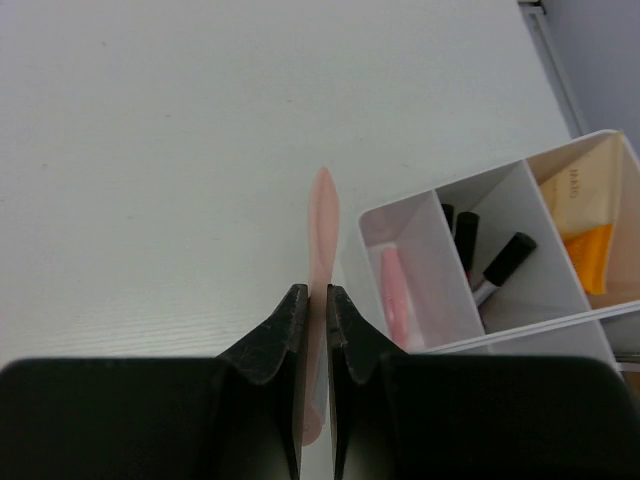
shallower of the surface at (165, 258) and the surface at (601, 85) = the surface at (165, 258)
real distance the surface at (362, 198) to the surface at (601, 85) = 300 millimeters
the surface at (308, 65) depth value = 375 millimeters
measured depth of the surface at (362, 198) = 336 millimeters
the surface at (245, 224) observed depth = 316 millimeters
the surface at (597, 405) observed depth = 31 millimeters
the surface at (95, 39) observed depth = 357 millimeters
